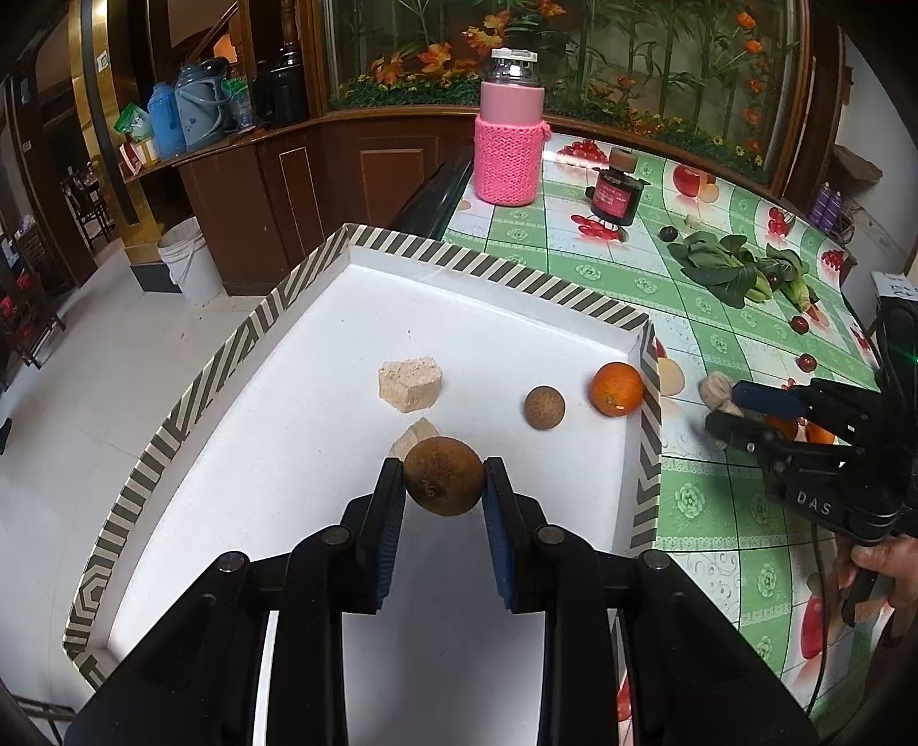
**More than 4.5 cm wide: is that true of the small brown fruit at (544, 408)?**
no

**What's the minimum gripper opening that fits around the brown round fruit at (442, 484) in centimeters?**
about 2.6 cm

**Range to the white tray at (299, 287) in centimeters?**
about 20.3 cm

